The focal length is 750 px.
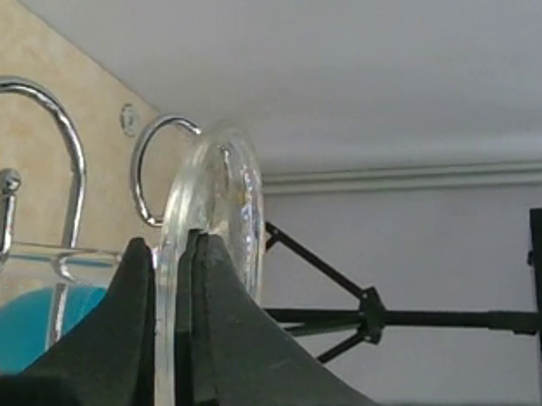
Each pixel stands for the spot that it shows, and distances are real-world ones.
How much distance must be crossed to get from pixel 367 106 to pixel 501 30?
0.758 feet

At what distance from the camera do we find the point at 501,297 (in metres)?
1.117

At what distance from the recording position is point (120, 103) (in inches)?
34.90

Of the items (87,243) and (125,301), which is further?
(87,243)

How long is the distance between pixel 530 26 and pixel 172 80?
1.297ft

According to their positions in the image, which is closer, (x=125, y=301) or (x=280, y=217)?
(x=125, y=301)

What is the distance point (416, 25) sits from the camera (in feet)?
2.462

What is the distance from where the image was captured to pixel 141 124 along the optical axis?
0.938 meters

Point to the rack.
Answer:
(6,184)

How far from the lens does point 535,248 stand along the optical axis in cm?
99.2

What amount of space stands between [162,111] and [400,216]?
0.421m

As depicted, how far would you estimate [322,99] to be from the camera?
94.4 centimetres

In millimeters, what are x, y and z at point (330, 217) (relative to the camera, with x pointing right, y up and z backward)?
(91, -22, -1224)

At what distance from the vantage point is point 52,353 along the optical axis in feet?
0.299

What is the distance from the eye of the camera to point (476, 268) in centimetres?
113.9

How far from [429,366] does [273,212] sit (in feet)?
1.106

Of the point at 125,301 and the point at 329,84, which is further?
the point at 329,84

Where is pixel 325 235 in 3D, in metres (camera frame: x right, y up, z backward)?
(0.082, -0.049, -1.220)
